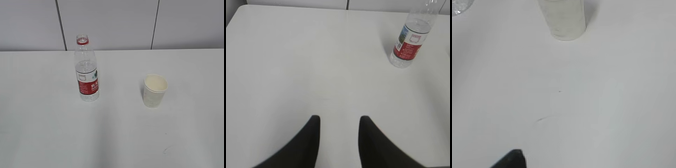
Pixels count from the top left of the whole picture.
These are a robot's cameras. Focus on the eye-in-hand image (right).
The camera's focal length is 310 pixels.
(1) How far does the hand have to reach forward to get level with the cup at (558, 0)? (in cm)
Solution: approximately 30.9 cm
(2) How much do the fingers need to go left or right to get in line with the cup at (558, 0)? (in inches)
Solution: left 2.2 in
